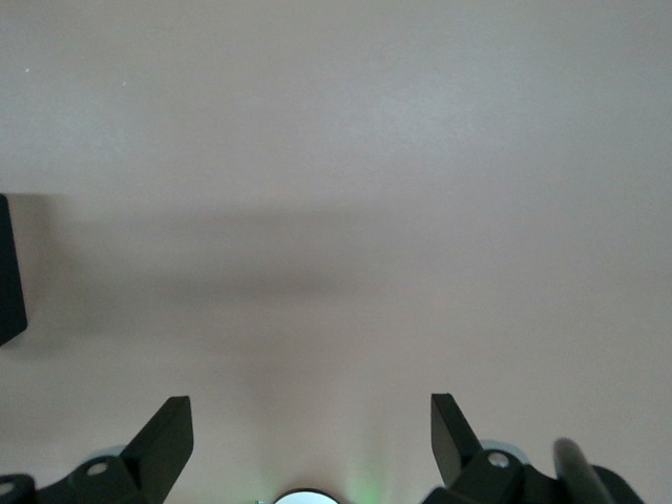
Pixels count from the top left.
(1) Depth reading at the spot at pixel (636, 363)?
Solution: 61.8 cm.
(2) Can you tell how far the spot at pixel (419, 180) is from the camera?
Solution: 57.3 cm.
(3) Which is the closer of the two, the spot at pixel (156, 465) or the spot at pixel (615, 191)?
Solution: The spot at pixel (156, 465).
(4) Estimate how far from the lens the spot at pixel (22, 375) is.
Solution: 68.6 cm.
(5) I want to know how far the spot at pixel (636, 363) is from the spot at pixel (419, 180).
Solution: 44.1 cm.
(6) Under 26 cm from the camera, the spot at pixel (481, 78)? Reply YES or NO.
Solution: NO.
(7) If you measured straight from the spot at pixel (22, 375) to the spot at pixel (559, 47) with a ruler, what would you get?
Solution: 96.6 cm.
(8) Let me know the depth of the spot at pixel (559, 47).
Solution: 52.3 cm.
